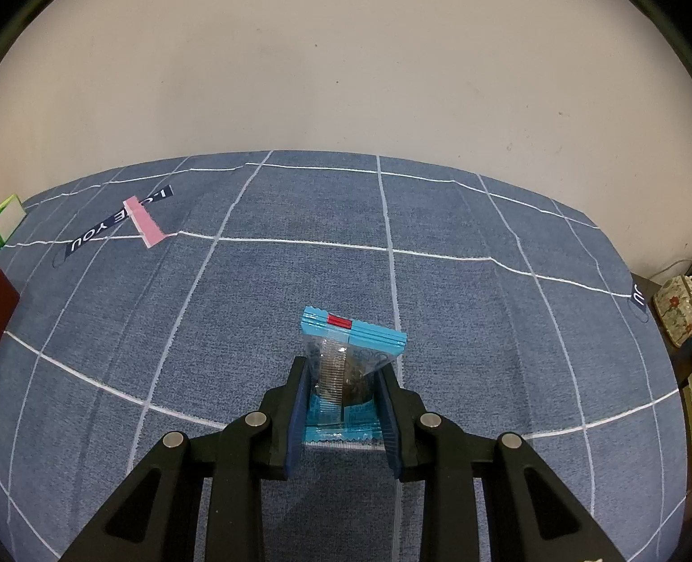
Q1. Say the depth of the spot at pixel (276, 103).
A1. Approximately 26.4cm.

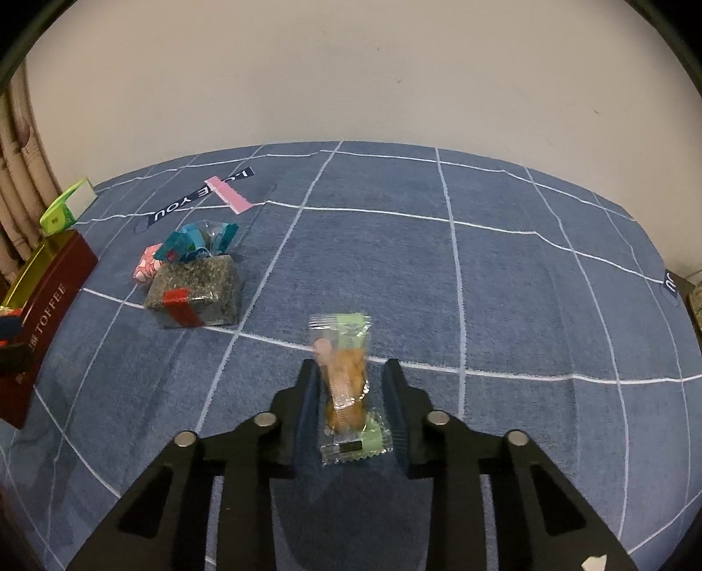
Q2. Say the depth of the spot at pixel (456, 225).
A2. Approximately 19.8cm.

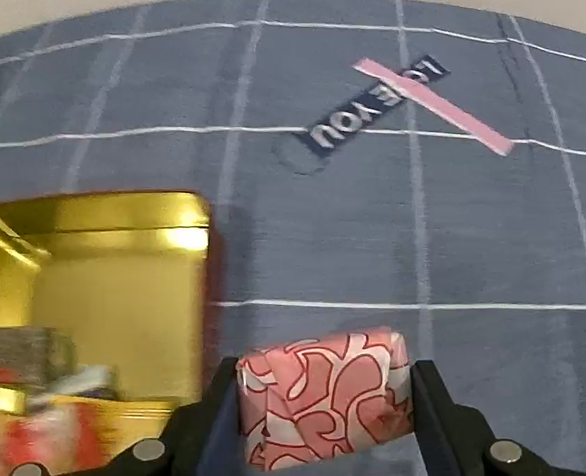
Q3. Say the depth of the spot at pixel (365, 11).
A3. Approximately 35.1cm.

